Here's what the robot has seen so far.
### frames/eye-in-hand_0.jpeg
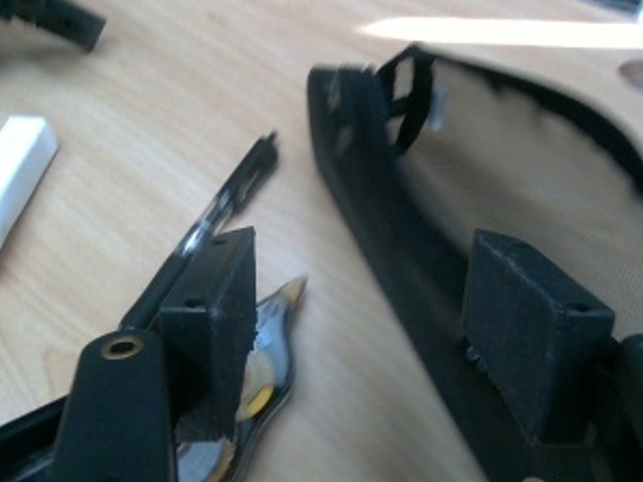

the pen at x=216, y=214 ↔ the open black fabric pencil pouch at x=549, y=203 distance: 7 in
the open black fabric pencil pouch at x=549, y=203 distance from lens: 10 in
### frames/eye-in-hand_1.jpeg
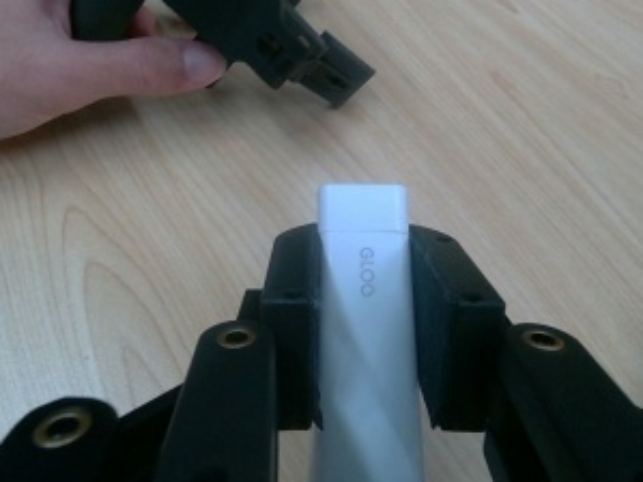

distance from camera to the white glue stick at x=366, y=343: 4 in
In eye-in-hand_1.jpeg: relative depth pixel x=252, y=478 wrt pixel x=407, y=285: -2 in
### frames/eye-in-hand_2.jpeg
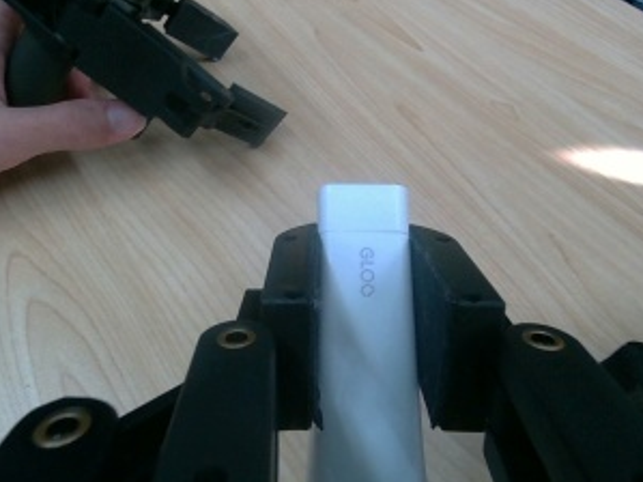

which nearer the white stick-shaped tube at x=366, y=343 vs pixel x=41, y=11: The white stick-shaped tube at x=366, y=343
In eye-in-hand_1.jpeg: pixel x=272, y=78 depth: 7 in
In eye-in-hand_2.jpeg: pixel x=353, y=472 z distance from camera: 3 in
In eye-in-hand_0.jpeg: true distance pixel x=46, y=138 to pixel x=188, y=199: 3 in
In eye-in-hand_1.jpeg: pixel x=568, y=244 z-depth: 8 in
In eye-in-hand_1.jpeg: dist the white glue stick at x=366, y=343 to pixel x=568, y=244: 6 in
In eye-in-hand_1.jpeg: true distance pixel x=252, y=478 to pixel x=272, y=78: 6 in
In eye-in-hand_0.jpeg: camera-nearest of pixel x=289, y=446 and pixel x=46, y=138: Pixel x=289, y=446
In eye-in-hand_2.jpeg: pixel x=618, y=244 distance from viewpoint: 10 in
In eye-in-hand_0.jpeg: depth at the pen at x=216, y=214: 9 in
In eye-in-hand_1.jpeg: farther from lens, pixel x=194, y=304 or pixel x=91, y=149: Pixel x=91, y=149
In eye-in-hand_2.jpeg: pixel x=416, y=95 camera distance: 12 in
